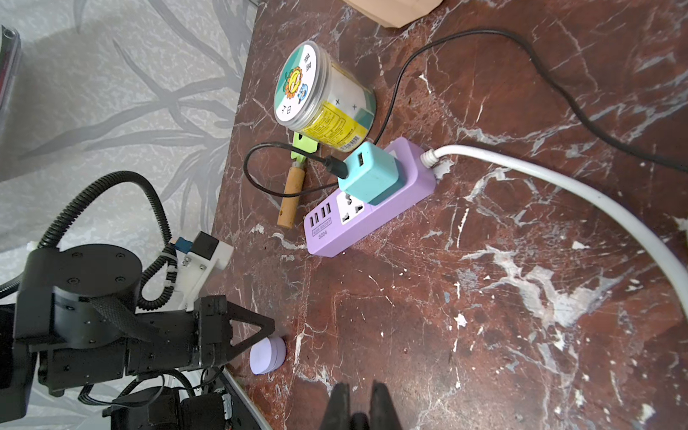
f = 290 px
Input: Find the distance between pixel [123, 284] and the camera.
A) 23.5 centimetres B) 11.8 centimetres
Output: A
Input: How far from the camera would you say pixel [328, 233] is?
A) 8.7 centimetres B) 31.6 centimetres C) 16.6 centimetres
Output: B
Input: Depth to pixel [402, 349], please.
A) 15.1 centimetres B) 25.7 centimetres
Output: B
Input: Distance of pixel [345, 412] from the lens?
A) 7.6 centimetres B) 4.3 centimetres C) 2.4 centimetres D) 13.5 centimetres
Output: A
Input: What's the depth to pixel [46, 132]?
A) 9.4 centimetres B) 30.1 centimetres C) 16.8 centimetres D) 53.8 centimetres
Output: D
Input: Which one is farther, camera-wise: pixel [308, 2] or pixel [307, 100]?
A) pixel [308, 2] B) pixel [307, 100]
Output: A
